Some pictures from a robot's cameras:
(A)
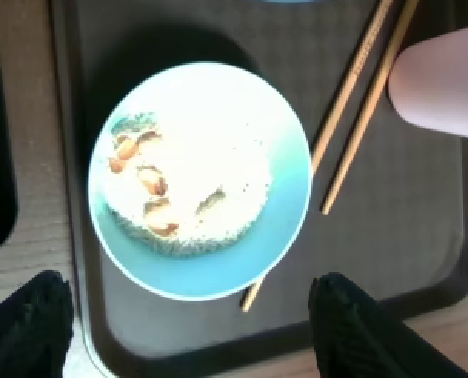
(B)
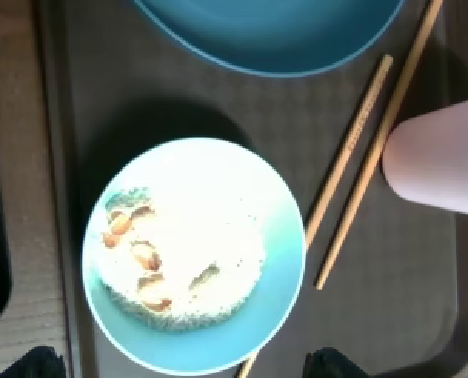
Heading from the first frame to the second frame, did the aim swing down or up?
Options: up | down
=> up
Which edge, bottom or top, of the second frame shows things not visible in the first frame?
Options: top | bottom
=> top
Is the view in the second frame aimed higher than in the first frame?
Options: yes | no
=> yes
